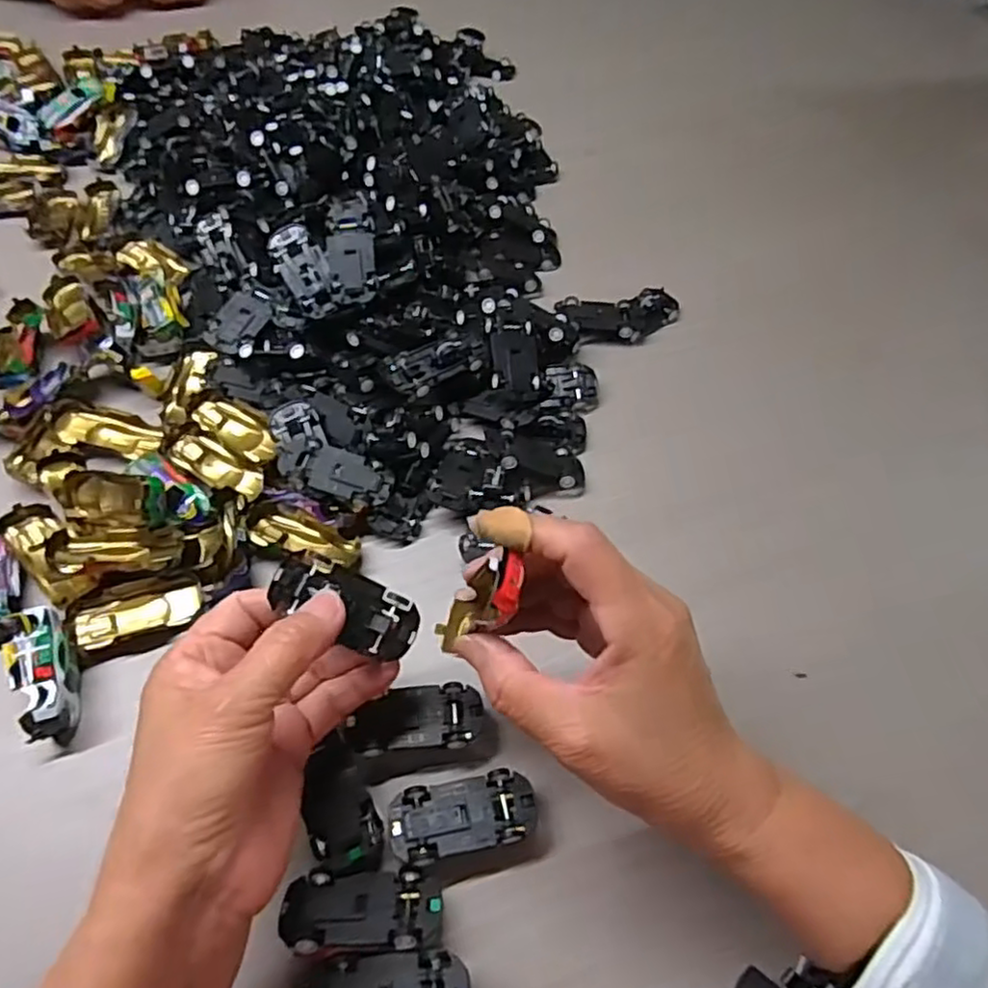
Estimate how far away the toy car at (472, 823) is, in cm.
31.1
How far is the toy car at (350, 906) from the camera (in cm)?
28.8
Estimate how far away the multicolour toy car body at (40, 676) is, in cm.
34.0
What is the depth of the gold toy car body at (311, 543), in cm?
39.4
